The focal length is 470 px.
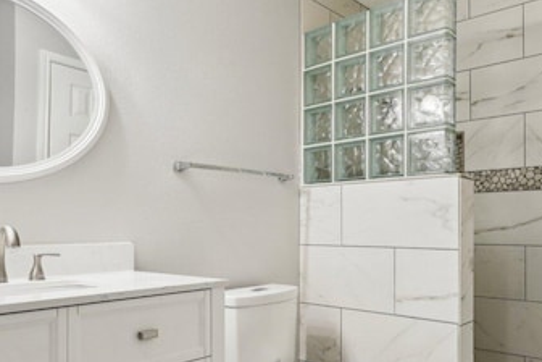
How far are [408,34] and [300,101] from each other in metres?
0.68

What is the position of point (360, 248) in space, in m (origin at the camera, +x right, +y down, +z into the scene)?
(0.43, 0.32, 2.18)

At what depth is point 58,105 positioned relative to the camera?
169 centimetres

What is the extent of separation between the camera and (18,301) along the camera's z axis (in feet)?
3.37

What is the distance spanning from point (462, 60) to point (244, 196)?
163cm

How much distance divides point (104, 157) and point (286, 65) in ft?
3.69

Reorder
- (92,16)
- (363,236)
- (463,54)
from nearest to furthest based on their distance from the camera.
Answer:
(92,16)
(363,236)
(463,54)

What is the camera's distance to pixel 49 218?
162 centimetres

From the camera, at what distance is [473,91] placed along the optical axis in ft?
8.99

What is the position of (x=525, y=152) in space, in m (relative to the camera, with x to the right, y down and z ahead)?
(1.41, -0.15, 2.48)

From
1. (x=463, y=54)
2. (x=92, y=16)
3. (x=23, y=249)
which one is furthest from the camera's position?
(x=463, y=54)

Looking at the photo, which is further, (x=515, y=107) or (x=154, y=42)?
(x=515, y=107)

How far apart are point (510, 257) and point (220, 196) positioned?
1.63 meters

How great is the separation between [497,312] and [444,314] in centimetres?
86

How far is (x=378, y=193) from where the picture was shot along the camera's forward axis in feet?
7.03

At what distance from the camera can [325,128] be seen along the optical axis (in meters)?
2.50

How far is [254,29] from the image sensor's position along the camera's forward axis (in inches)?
93.3

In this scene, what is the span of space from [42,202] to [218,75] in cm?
93

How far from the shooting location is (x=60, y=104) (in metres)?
1.69

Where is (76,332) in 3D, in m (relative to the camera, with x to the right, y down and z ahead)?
(-0.44, 0.35, 1.10)

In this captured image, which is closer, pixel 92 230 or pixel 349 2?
pixel 92 230

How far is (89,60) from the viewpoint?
1.76 metres

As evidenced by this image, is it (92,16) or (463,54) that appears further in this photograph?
(463,54)
